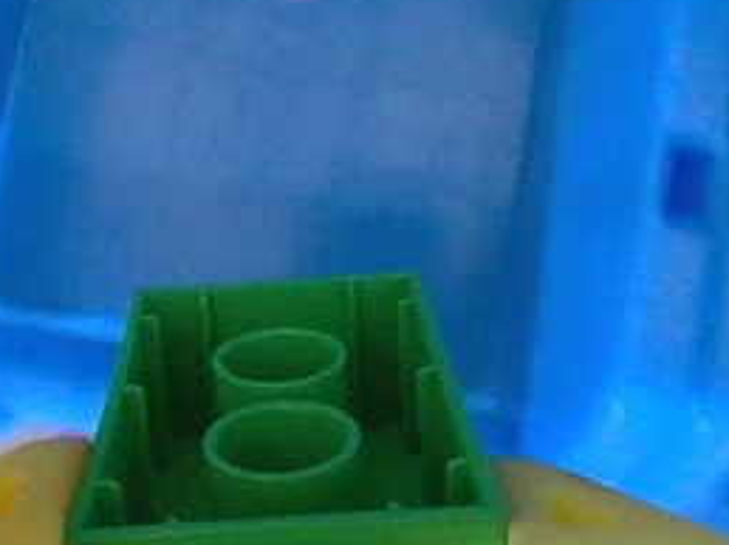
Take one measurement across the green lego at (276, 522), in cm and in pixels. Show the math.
True span ≈ 3.0 cm
Edges: (69, 536), (504, 508)
Span in the image = √((504 − 69)² + (536 − 508)²) = 436 px
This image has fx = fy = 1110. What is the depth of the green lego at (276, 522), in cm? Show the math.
Distance from the camera = focal length × true span ÷ span in the image = 1110 × 3.0 ÷ 436 = 7.6 cm
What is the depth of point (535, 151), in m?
0.25
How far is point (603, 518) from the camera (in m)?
0.08
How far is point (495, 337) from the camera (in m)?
0.25
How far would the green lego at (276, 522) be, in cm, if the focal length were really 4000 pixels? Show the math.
Distance from the camera = focal length × true span ÷ span in the image = 4000 × 3.0 ÷ 436 = 27.5 cm
